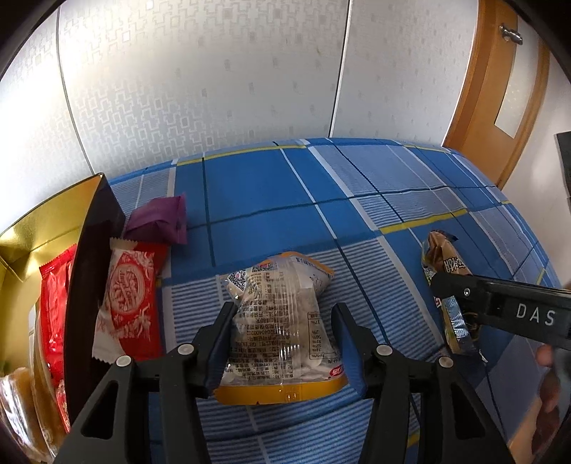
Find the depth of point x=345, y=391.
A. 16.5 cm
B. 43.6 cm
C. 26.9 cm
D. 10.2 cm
D
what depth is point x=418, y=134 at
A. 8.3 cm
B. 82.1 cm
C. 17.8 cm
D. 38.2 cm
D
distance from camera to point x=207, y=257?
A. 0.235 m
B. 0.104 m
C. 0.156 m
C
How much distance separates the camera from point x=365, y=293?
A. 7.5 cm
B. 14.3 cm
B
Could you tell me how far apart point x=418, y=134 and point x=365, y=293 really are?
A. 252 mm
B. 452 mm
B
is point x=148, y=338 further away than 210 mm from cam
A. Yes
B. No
B
